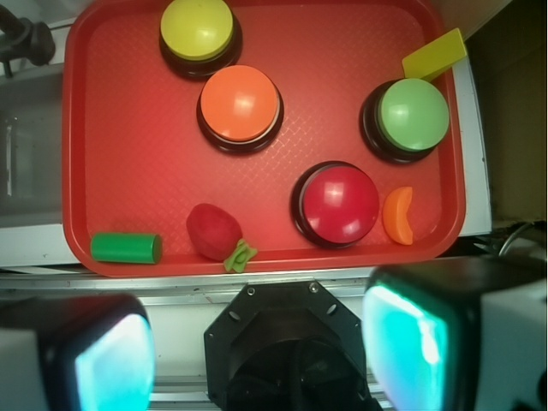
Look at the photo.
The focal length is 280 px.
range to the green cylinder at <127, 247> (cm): 27
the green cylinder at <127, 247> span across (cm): 3
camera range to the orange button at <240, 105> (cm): 26
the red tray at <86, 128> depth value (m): 0.29
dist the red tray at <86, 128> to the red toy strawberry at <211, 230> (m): 0.18
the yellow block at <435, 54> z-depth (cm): 26
